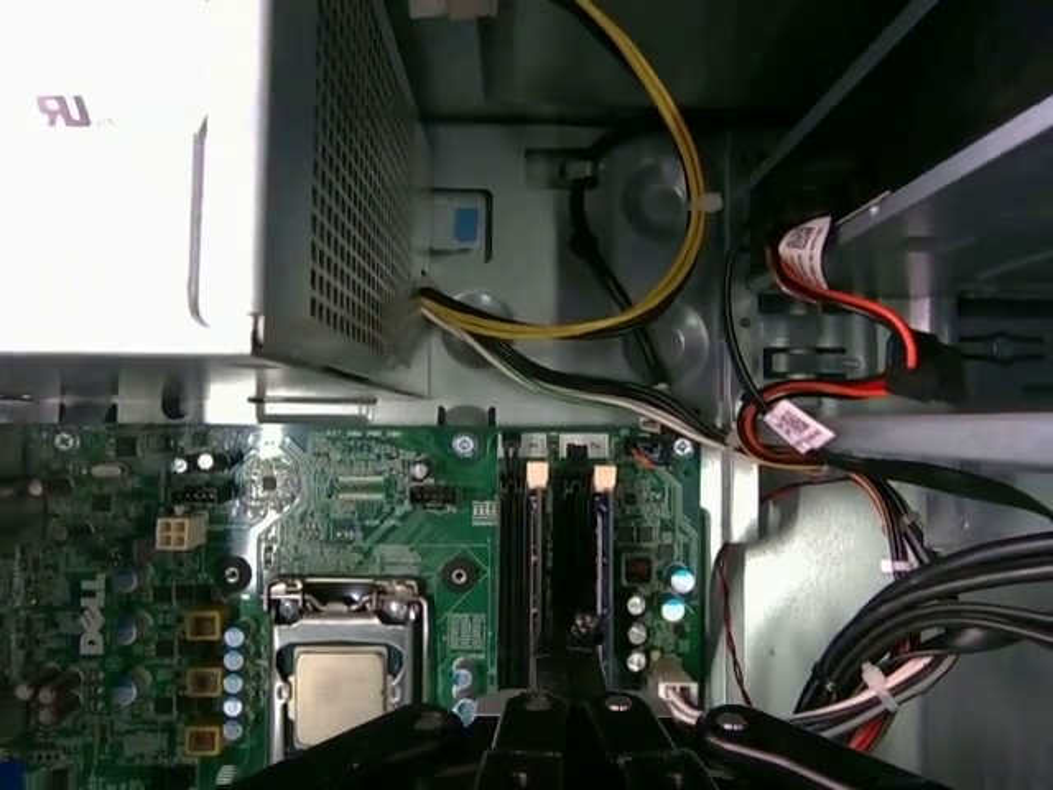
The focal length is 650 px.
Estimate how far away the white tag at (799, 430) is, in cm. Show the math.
True size ≈ 1.4 cm
Edges: (771, 410), (822, 446)
Size in the image = sqrt((822 - 771)^2 + (446 - 410)^2) = 62 px
Distance from the camera = focal length * true size / size in the image = 650 * 1.4 / 62 = 14.7 cm
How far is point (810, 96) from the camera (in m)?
0.205
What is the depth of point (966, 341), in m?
0.226
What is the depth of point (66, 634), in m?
0.214
